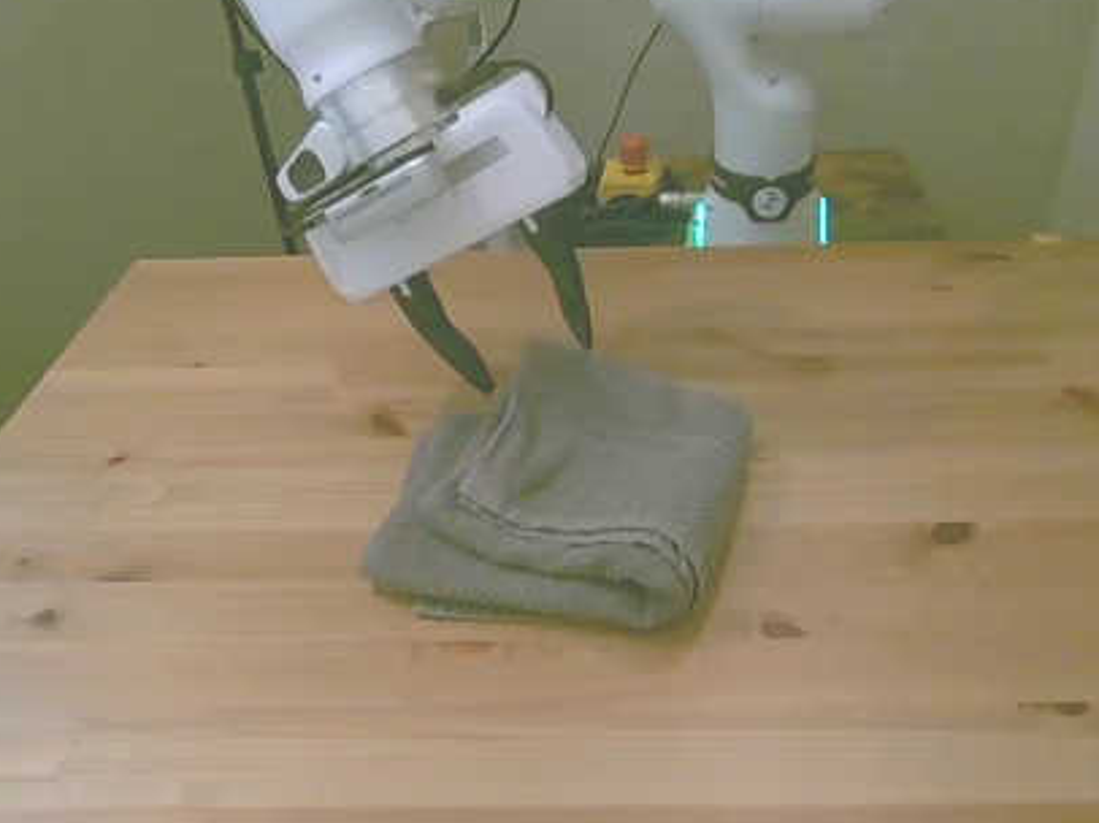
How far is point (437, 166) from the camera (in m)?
0.69
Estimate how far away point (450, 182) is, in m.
0.69
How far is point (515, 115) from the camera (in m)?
0.66
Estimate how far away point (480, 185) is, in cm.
68.4
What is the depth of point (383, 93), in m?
0.66
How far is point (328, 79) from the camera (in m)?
0.66
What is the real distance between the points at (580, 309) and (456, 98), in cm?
16.1
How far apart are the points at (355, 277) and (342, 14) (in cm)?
17.8
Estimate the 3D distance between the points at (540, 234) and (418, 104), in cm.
11.1
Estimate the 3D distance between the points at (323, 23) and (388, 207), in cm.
12.5
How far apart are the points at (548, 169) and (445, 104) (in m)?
0.08
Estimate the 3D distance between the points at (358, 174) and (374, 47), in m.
0.09
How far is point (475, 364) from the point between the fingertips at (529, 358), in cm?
4.1
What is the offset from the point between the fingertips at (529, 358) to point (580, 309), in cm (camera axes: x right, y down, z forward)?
3.6, -3.4, -2.0
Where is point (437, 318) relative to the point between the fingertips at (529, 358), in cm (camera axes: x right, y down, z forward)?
-6.3, -2.8, -0.6
